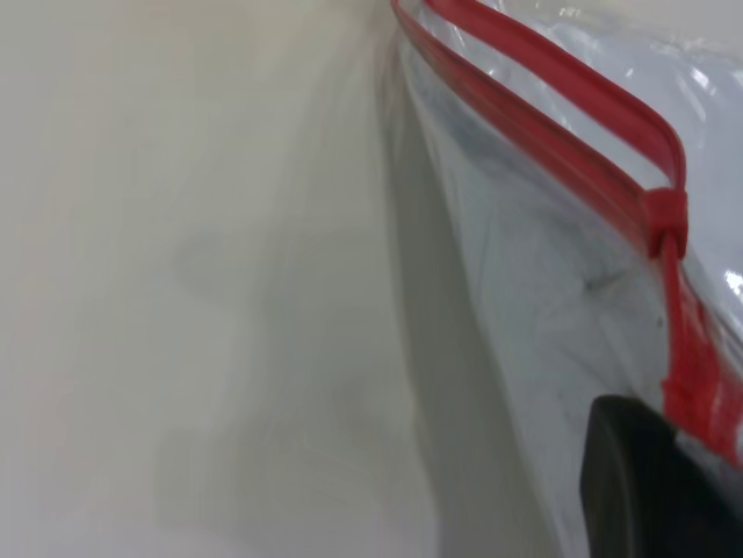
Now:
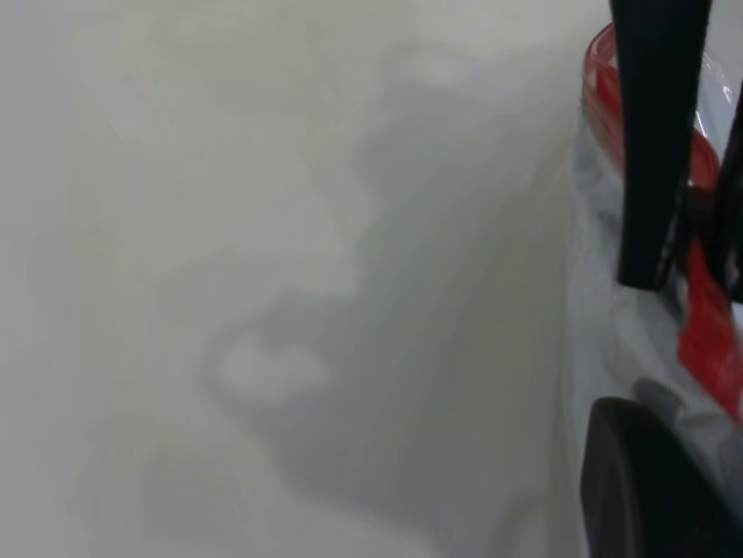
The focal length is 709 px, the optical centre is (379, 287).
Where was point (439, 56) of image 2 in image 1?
out of view
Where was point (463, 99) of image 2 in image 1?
out of view
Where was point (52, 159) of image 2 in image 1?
out of view
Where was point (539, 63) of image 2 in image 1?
out of view
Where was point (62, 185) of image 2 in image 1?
out of view
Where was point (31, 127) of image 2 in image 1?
out of view
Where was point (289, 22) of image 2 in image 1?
out of view
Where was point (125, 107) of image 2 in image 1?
out of view
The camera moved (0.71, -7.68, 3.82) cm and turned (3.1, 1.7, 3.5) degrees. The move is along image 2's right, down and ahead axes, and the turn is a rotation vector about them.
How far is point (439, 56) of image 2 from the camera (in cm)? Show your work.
Match in image 1: out of view, so can't triangulate
Depth by eye: about 38.3 cm
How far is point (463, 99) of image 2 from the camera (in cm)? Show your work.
Match in image 1: out of view, so can't triangulate
Depth by eye: about 36.4 cm
